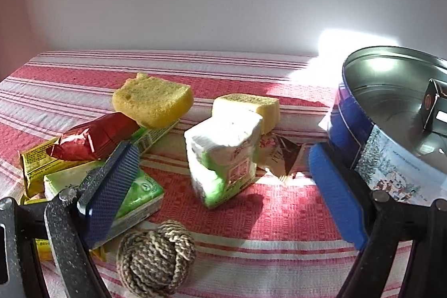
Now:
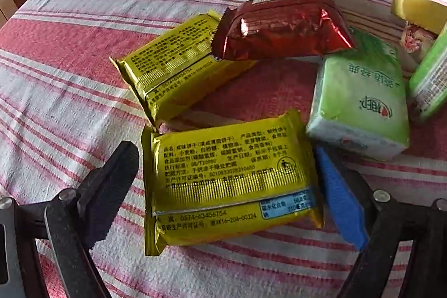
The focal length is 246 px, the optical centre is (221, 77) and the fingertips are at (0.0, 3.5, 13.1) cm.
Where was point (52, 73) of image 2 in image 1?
out of view
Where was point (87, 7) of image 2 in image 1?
[18, 114]
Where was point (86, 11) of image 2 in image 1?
[17, 117]
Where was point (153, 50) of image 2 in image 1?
[38, 150]
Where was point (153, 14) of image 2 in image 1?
[53, 126]
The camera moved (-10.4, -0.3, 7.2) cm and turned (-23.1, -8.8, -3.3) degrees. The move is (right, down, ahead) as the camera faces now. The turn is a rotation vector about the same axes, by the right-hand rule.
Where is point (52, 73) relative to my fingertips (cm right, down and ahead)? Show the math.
Match in image 1: out of view, so can't triangulate
Depth by eye ≈ 16.0 cm
Right of the camera ≈ -13.3 cm
Down from the camera ≈ -0.3 cm
From the fingertips = (right, down, depth) - fingertips = (-13.3, -0.3, 16.0) - (0.0, 3.5, 13.1) = (-13.3, -3.8, 2.9) cm
Would closing now pinch that exact spot? no
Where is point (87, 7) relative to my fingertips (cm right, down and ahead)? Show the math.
Match in image 1: (18, 114)
Lens distortion: too large to triangulate
Depth by eye ≈ 21.3 cm
Right of the camera ≈ -13.5 cm
Down from the camera ≈ -7.0 cm
From the fingertips = (right, down, depth) - fingertips = (-13.5, -7.0, 21.3) - (0.0, 3.5, 13.1) = (-13.5, -10.5, 8.2) cm
Would closing now pinch that exact spot? no
